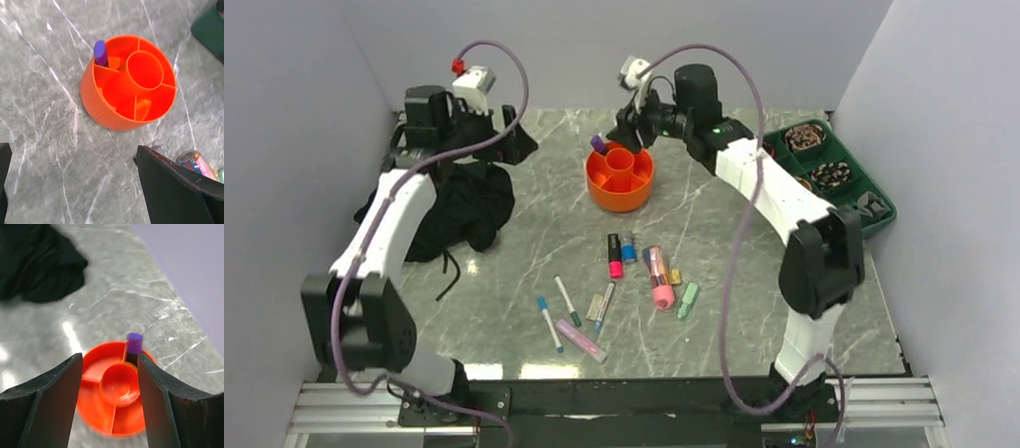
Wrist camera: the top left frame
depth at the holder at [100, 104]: 33.7 cm
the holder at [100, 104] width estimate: 16.2 cm
